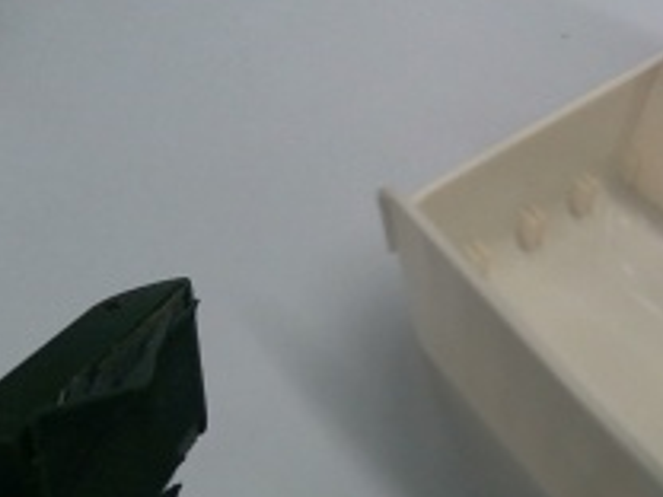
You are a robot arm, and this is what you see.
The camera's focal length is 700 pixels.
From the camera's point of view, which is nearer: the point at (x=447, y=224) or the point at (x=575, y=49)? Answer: the point at (x=447, y=224)
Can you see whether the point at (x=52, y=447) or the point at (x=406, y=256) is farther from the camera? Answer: the point at (x=406, y=256)
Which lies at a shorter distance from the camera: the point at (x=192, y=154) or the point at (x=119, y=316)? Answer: the point at (x=119, y=316)
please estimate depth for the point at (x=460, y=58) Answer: around 31.4 centimeters
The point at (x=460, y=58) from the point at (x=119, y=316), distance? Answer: around 26.3 centimeters
